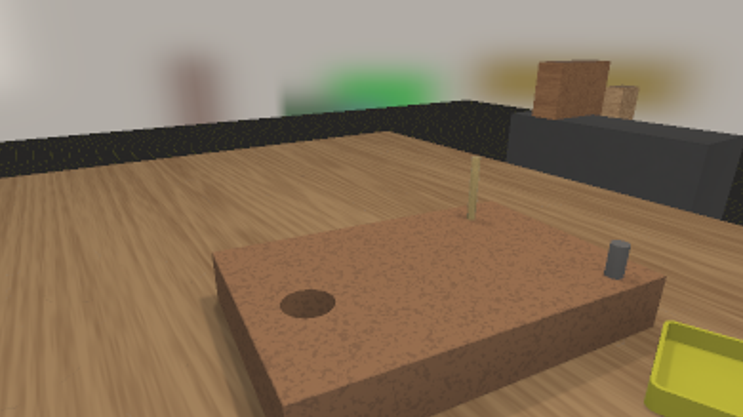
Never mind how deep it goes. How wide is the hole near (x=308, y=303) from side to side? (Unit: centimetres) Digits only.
3

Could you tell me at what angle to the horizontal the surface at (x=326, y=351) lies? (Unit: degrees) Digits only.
0

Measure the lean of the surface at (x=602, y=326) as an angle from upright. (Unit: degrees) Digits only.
0

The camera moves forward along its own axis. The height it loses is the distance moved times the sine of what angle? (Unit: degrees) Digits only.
20

